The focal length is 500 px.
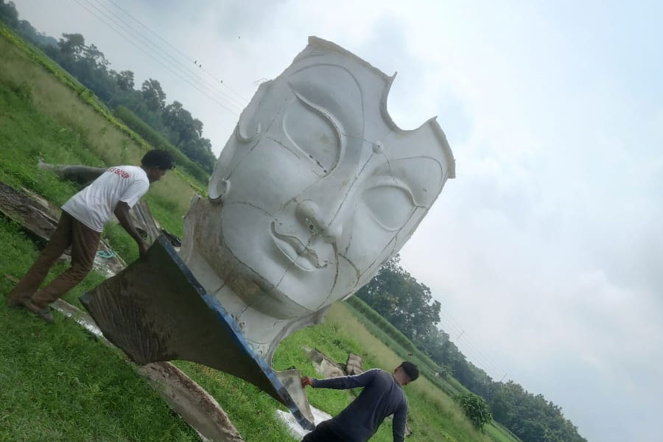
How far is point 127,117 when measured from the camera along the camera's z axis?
3478 centimetres

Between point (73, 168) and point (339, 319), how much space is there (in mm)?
11297

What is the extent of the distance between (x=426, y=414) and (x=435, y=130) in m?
13.9

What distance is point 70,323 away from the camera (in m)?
3.98

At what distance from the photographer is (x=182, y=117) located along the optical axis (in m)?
55.5

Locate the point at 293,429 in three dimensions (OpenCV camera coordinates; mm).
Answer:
(-466, 2555, 6188)

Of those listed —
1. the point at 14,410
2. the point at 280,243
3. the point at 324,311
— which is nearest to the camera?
the point at 14,410

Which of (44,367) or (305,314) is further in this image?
(305,314)

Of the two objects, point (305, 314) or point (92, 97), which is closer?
point (305, 314)

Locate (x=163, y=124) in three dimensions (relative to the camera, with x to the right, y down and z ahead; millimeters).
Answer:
(-18550, -10675, 55531)

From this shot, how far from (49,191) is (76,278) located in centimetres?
375

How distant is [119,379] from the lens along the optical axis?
3.75 metres

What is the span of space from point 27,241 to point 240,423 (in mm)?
2880

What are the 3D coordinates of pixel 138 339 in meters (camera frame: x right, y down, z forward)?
(-1.43, 0.87, 3.72)

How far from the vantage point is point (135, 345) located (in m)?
3.74

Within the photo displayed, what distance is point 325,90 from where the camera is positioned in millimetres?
4160

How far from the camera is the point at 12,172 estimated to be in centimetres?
655

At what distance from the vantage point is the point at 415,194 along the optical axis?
439 cm

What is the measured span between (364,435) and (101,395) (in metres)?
1.84

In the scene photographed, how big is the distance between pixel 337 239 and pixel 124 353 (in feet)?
6.66

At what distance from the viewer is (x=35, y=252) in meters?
5.17

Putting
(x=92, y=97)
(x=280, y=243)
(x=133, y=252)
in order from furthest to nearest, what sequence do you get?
1. (x=92, y=97)
2. (x=133, y=252)
3. (x=280, y=243)

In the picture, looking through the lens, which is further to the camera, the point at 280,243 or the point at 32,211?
the point at 32,211
